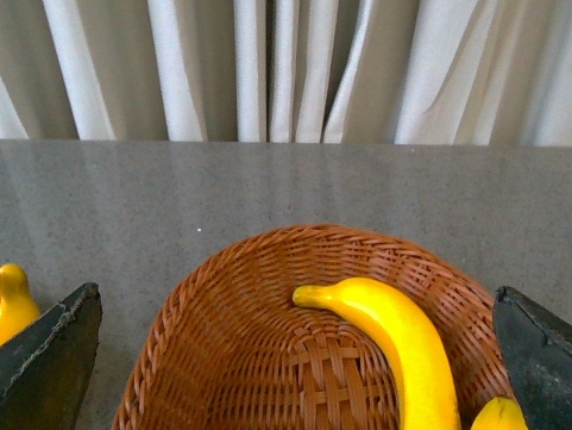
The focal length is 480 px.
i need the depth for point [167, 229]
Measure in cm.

49.9 cm.

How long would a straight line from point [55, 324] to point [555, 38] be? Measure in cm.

The distance is about 66.2 cm.

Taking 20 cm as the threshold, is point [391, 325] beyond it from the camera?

Yes

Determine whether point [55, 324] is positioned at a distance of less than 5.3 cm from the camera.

No

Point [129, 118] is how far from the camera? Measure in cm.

Somewhere near 67.0 cm.

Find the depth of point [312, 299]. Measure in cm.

Roughly 37.9 cm from the viewpoint.

